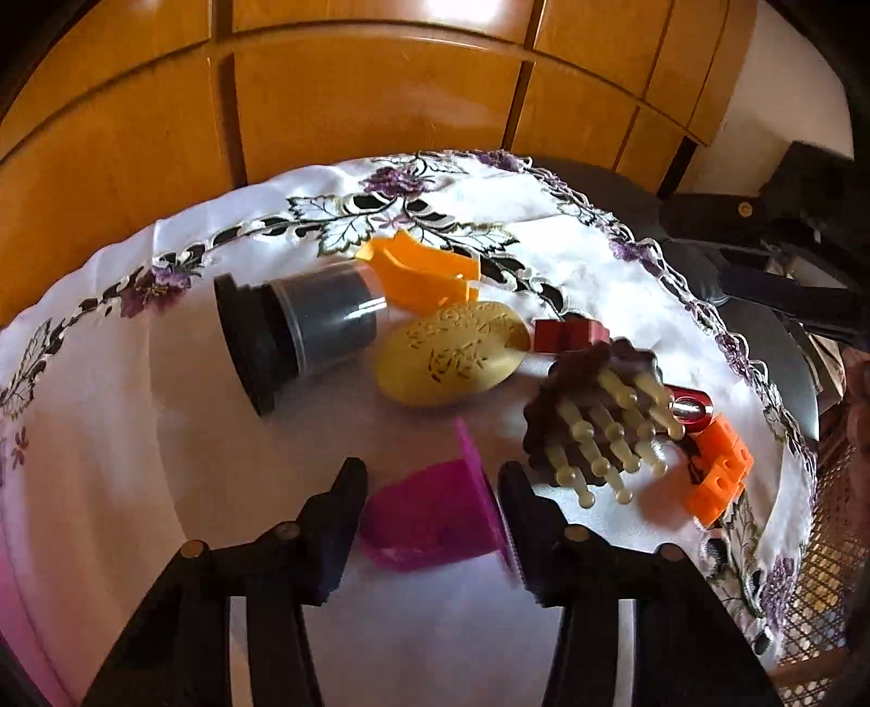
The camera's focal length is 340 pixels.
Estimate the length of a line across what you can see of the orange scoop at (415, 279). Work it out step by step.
Real size ≈ 3.7 cm
Opposite edges: (403, 310), (428, 246)
Size in pixels = √((428 − 403)² + (310 − 246)²) = 69 px
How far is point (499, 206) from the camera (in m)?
0.25
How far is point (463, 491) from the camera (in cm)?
9.5
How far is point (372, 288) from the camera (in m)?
0.13
